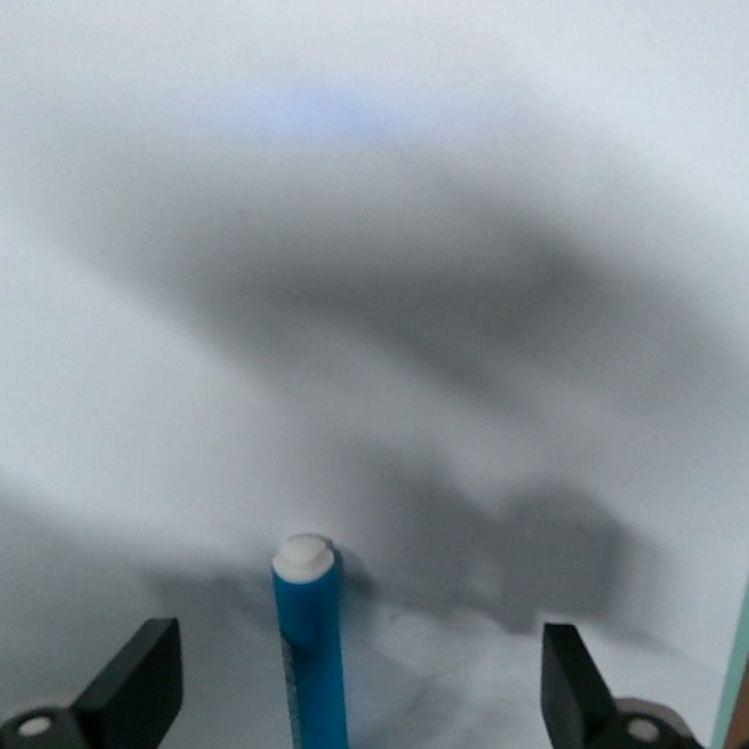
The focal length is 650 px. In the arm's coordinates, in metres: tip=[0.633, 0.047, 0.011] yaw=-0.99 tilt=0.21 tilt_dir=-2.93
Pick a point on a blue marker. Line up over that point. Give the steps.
Blue marker: pixel (314, 670)
Spot straight below the gripper: (373, 614)
Error right in the image ≈ -0.013 m
Error up in the image ≈ -0.007 m
Image right, in the arm's axes = (cos(yaw), sin(yaw)) = (cos(-0.99), sin(-0.99)) = (0.549, -0.836)
Image up, in the arm's axes = (-sin(yaw), cos(yaw)) = (0.836, 0.549)
Move = error right × image right + error up × image up = -0.013 × (0.549, -0.836) + (-0.007) × (0.836, 0.549) = (-0.013, 0.007) m
New position = tip + move = (0.633, 0.047) + (-0.013, 0.007) = (0.620, 0.054) m
Length of the move = √((-0.013)² + 0.007²) = 0.015 m
Lined up before moving (within 0.02 m)? 0.015 < 0.02, so yes
